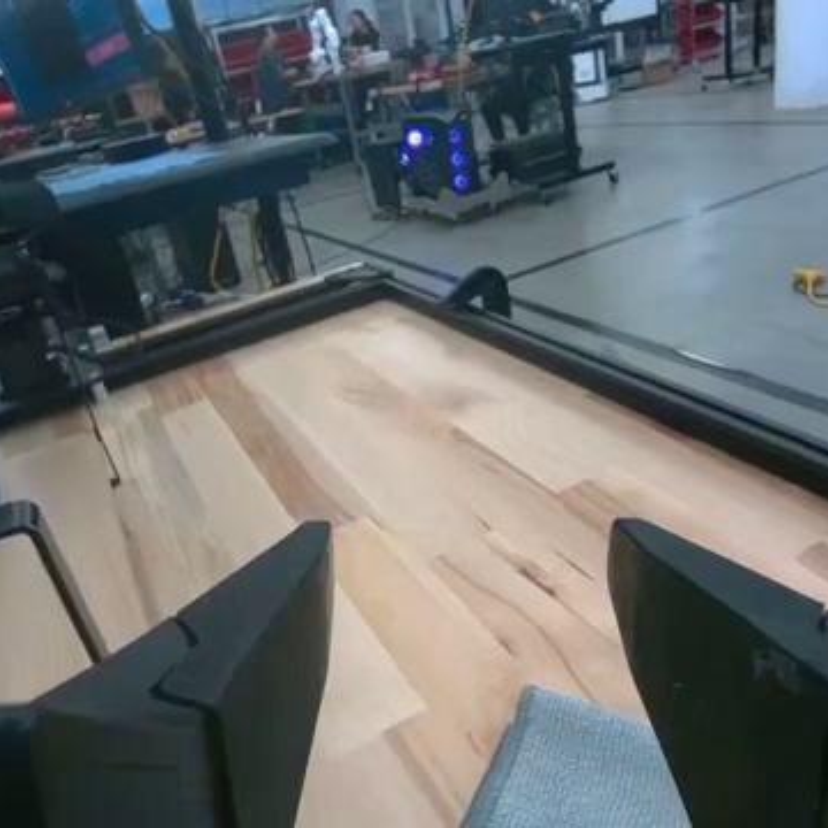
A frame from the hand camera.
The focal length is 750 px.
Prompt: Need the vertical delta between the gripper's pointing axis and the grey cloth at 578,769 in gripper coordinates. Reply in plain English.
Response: In the tool frame, the up-or-down offset from the tool line to the grey cloth at 578,769 is 0.141 m down.

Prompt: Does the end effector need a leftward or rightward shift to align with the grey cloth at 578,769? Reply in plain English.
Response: In this image, the grey cloth at 578,769 sits on the gripper's right.

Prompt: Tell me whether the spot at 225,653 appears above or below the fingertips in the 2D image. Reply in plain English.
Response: In the 2D image, the spot at 225,653 is below the fingertips.

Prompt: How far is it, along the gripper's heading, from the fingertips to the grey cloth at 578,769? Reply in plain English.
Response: Looking down the gripper's axis, the fingertips are behind the grey cloth at 578,769 by 0.095 m.

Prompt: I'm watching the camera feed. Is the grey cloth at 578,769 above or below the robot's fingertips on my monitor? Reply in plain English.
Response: In the photo, the grey cloth at 578,769 is below the robot's fingertips.

